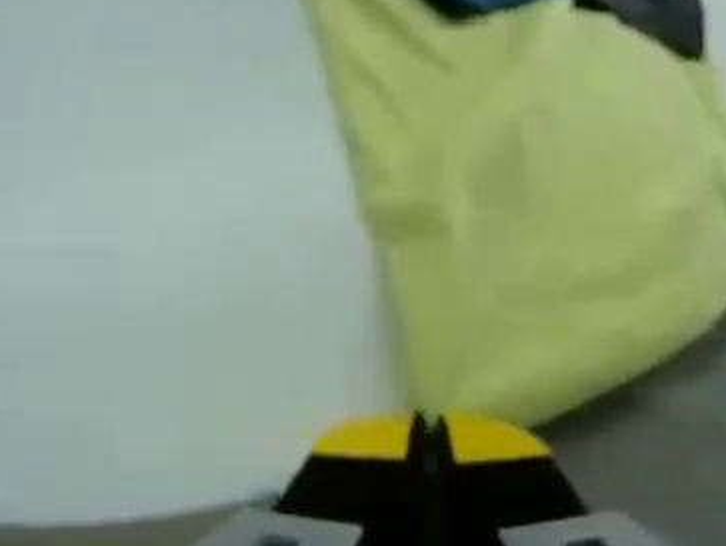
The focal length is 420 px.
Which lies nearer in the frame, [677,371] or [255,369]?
[255,369]

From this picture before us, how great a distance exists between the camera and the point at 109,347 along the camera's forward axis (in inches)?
4.23

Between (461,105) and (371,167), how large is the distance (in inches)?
1.79

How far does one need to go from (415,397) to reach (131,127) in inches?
4.97

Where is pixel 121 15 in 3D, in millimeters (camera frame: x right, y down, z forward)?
(-101, -97, 126)

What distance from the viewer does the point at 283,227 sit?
0.422 feet

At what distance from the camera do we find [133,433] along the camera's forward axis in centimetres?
10.4

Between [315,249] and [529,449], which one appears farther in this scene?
[315,249]

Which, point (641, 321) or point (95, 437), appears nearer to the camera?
point (95, 437)

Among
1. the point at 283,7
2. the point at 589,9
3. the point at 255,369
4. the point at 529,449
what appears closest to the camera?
the point at 529,449

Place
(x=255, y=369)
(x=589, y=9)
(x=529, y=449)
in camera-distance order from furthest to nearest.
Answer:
(x=589, y=9) → (x=255, y=369) → (x=529, y=449)

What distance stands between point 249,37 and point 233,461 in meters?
0.144

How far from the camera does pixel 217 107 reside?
13.1 cm

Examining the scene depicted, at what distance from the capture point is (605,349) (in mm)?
148

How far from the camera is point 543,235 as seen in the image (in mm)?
148

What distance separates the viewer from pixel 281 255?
127 millimetres

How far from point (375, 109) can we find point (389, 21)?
4.5 cm

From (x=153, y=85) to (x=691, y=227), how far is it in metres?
0.263

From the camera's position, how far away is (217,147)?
12.8 centimetres

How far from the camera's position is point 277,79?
0.139 m

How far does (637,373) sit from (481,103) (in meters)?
0.135

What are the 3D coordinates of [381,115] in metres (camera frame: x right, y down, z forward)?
(0.005, -0.055, 0.142)

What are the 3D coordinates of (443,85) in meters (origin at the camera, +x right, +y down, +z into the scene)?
(0.029, -0.072, 0.150)
